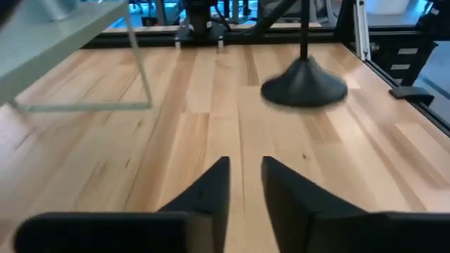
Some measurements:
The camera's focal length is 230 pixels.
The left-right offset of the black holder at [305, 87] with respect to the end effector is 11.8 cm right.
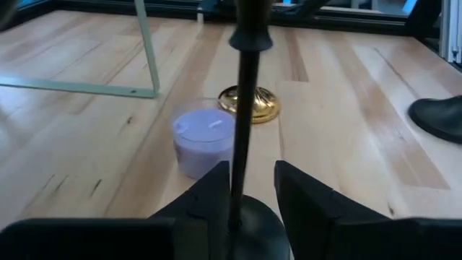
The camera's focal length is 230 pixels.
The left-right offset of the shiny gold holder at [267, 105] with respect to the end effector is 2.7 cm right.
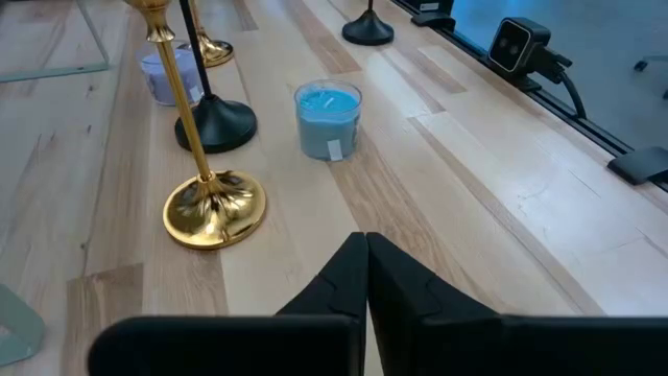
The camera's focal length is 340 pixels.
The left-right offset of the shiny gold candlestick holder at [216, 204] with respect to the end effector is 8.8 cm left.
